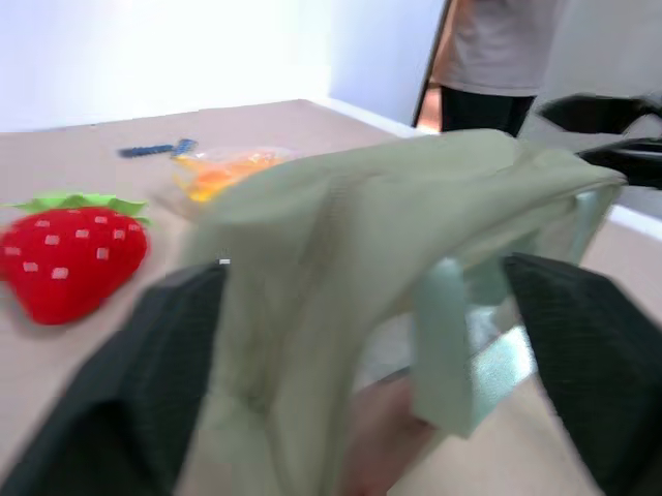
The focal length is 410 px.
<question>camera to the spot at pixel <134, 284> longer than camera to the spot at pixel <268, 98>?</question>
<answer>no</answer>
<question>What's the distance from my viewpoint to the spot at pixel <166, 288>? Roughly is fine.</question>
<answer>8 cm</answer>
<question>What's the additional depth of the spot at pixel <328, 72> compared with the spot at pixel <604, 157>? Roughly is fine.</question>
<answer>63 cm</answer>
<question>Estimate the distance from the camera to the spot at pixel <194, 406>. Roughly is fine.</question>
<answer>8 cm</answer>
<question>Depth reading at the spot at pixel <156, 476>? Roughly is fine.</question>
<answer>6 cm</answer>
